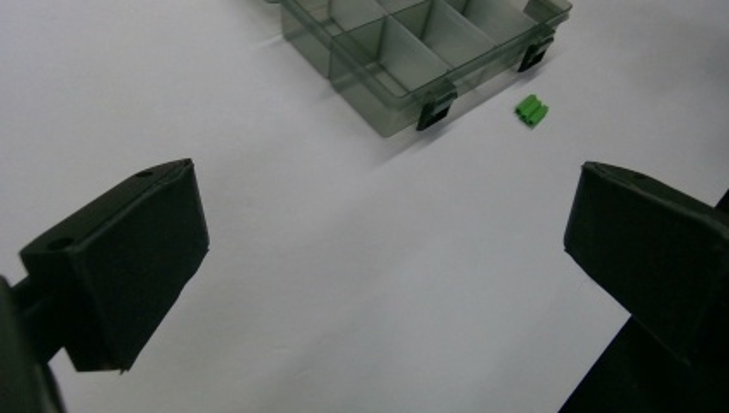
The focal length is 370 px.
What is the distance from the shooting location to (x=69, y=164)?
0.210 metres

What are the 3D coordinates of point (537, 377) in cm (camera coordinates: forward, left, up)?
(19.3, -9.0, -8.9)

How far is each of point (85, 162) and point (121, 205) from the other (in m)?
0.189

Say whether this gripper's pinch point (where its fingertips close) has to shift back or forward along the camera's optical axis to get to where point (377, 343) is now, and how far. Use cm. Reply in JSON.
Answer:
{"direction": "forward", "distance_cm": 8.1}

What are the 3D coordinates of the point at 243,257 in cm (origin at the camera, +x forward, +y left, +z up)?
(19.9, 6.5, -2.7)

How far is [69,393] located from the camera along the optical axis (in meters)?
0.158

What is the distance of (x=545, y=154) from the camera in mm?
269

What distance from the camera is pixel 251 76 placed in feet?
0.870

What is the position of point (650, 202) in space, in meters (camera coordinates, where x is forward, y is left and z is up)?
(0.069, -0.053, 0.001)

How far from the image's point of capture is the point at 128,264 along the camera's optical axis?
6.5 cm

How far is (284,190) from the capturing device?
0.732 feet

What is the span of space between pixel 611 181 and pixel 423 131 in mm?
191

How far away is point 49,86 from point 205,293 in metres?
0.175

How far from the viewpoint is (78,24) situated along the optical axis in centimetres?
26.4

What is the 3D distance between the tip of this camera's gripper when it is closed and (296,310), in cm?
10.8

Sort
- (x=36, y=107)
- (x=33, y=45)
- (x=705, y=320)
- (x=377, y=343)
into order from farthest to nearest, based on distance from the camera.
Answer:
(x=33, y=45) → (x=36, y=107) → (x=377, y=343) → (x=705, y=320)

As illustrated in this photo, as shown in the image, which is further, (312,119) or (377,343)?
(312,119)

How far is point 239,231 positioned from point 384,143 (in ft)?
0.361

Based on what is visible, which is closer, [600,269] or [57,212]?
[600,269]

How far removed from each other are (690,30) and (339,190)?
1.407 ft

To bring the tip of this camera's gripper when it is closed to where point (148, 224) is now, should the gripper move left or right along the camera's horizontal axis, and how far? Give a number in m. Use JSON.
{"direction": "left", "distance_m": 0.046}

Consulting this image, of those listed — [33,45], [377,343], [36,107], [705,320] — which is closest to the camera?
[705,320]

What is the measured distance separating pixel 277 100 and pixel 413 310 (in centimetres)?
16.6

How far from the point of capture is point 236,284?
0.628 ft

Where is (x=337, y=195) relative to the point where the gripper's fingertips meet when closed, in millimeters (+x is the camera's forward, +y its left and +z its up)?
(119, 21, 2)

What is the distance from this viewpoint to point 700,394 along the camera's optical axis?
0.658 feet

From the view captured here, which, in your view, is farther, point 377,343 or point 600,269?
point 377,343
